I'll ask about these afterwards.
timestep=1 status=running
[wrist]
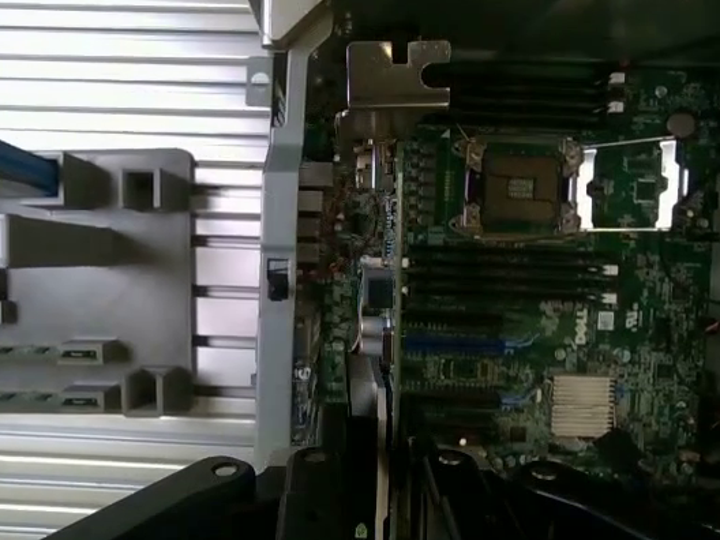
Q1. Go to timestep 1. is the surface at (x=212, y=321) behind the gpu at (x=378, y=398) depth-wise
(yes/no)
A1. yes

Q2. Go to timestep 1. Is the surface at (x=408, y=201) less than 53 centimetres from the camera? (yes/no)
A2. yes

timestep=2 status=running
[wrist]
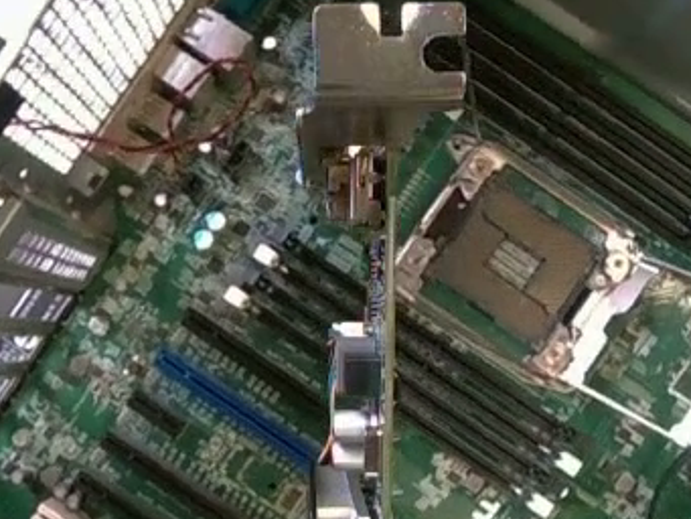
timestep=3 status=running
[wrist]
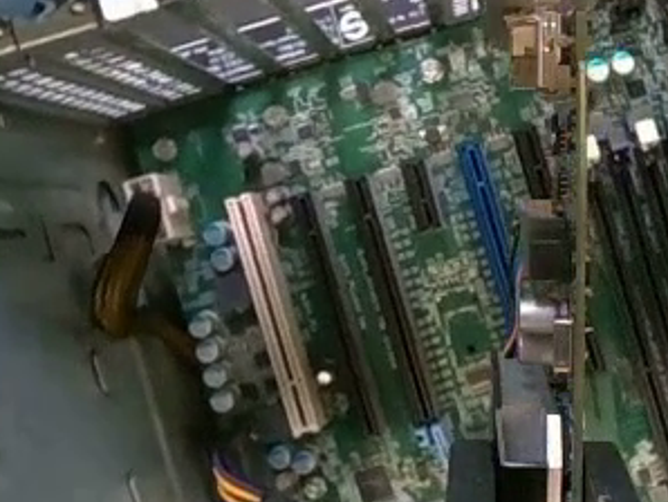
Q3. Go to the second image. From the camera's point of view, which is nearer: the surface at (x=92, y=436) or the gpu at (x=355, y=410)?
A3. the gpu at (x=355, y=410)

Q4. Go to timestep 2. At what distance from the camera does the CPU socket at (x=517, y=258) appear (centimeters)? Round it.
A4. 34 centimetres

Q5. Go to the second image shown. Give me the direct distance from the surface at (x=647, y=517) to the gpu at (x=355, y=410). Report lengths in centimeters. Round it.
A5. 23 centimetres

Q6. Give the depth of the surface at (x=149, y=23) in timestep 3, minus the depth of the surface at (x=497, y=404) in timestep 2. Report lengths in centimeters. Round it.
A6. -10 centimetres

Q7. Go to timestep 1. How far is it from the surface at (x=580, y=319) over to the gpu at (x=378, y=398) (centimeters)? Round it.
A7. 30 centimetres

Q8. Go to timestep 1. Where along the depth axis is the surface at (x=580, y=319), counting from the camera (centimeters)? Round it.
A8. 40 centimetres

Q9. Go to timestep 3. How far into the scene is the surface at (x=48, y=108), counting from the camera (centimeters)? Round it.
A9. 28 centimetres

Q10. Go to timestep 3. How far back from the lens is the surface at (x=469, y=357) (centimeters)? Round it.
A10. 31 centimetres

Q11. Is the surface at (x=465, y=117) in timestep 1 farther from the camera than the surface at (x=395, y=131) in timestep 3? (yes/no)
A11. yes

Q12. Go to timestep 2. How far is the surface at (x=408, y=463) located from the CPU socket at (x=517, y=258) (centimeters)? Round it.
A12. 10 centimetres

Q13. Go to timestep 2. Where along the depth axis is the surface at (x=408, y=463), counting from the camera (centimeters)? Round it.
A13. 33 centimetres

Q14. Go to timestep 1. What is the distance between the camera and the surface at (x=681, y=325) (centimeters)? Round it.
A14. 40 centimetres

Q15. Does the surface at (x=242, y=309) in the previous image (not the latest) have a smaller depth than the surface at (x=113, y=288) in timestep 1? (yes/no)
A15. yes

